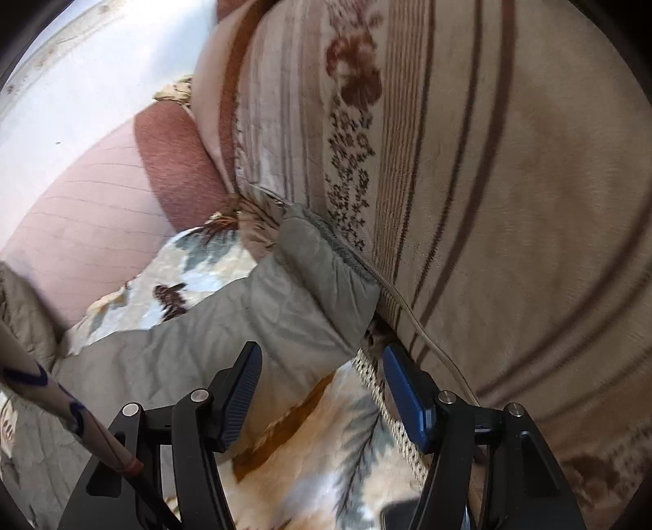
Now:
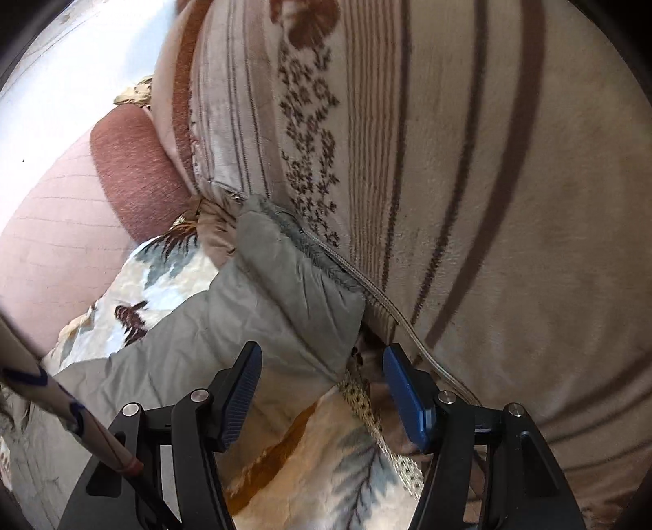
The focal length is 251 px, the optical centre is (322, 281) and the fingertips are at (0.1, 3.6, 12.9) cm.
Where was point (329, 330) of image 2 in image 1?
[352, 312]
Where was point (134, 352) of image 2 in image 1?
[176, 326]
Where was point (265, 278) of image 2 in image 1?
[305, 270]
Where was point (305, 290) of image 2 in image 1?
[337, 280]
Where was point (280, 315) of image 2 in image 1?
[311, 300]
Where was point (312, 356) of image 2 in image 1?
[335, 333]
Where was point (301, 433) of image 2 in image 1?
[319, 398]
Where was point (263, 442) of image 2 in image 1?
[288, 403]
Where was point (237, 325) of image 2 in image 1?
[275, 307]
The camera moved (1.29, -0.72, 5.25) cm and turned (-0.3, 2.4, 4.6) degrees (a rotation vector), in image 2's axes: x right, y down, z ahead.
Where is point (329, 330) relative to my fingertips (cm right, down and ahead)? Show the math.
Same point in image 1: (352, 312)
Lens distortion: small
Without the rotation = (352, 312) rotated by (0.3, -2.4, -4.6) degrees = (344, 308)
Disparity in y = 308 - 330 = -22 px
Pixels from centre = 308 - 281 = 27 px
Depth = (focal length * move down - pixels from centre * move ahead) / disparity = (251 * (-0.72) - 27 * 5.25) / (-22) = (-180.72 - 141.75) / (-22) = -322.47 / (-22) = 14.7 cm
Right of the camera = (x - centre x) * depth / focal length = (329 - 322) * 14.7 / 251 = 0.4 cm
Down from the camera = (y - centre y) * depth / focal length = (330 - 281) * 14.7 / 251 = 2.9 cm
Offset = (right, down, depth) - fingertips = (0.4, 2.9, 14.7) - (0.1, 3.6, 12.9) = (0.3, -0.7, 1.8) cm
If I closed now, would that point be between the fingertips? no
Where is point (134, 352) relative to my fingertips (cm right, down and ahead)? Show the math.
Same point in image 1: (176, 326)
Lens distortion: too large to triangulate
Estimated depth ≈ 18.5 cm
Right of the camera ≈ -18.1 cm
Down from the camera ≈ 6.9 cm
Offset = (right, down, depth) - fingertips = (-18.1, 6.9, 18.5) - (0.1, 3.6, 12.9) = (-18.2, 3.3, 5.6) cm
If I closed now, would that point be between the fingertips? no
